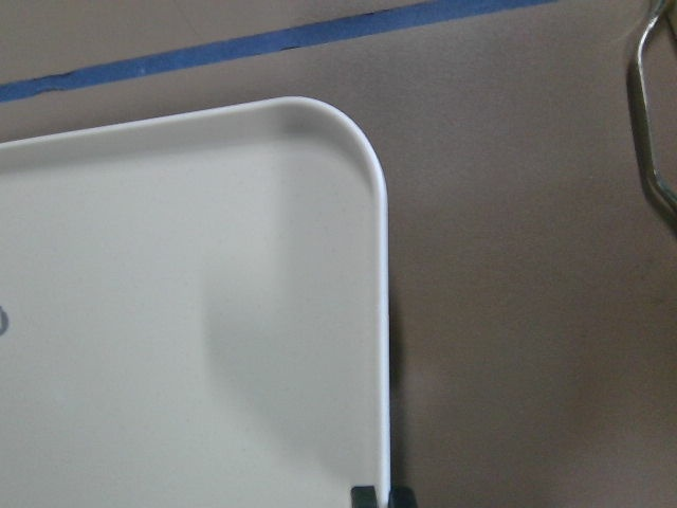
**Depth estimate for the spot at [524, 445], please. Tell me briefly.**
I'd estimate 8.6 inches.

**What's the 3D distance the spot at [41, 213] to the spot at [364, 75]? Tell me briefly.**
Roughly 6.8 inches.

**what depth is the spot at [364, 75] at
Tell me briefly.**
Somewhere near 9.1 inches.

**So is the spot at [394, 103] further from the camera than 20 inches, would you say? (Y/N)**
N

